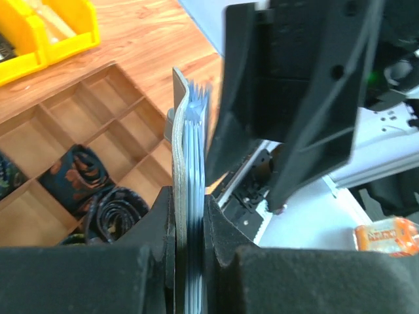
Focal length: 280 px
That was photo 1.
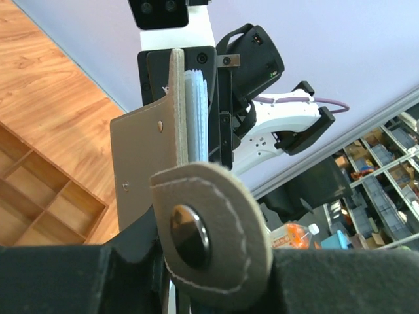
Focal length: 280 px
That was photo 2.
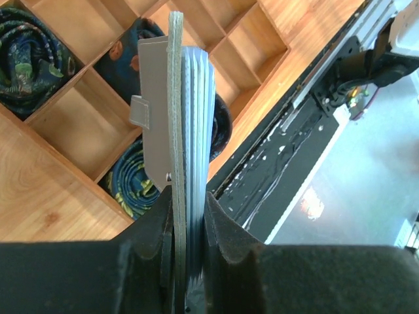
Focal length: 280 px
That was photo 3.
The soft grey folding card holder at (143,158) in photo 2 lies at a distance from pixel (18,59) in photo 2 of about 27.0 inches.
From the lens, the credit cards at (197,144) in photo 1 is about 4.7 inches away.
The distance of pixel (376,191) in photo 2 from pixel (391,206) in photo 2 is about 13.0 inches.
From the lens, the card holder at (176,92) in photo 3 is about 3.8 inches away.
